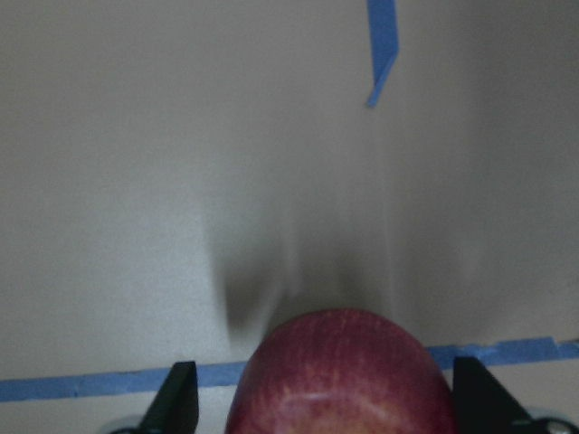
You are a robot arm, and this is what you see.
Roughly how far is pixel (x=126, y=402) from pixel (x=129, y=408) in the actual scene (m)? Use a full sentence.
Pixel (x=129, y=408) lies at a distance from pixel (x=126, y=402) of about 0.003 m.

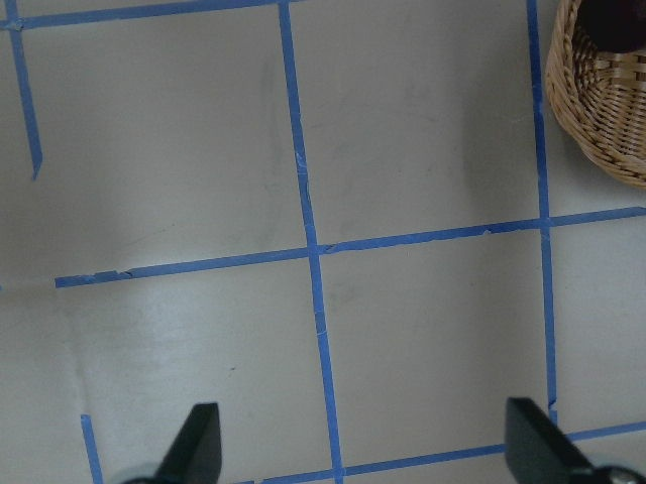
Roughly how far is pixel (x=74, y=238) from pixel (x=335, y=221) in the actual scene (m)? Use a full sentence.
Pixel (x=335, y=221) lies at a distance from pixel (x=74, y=238) of about 0.249 m.

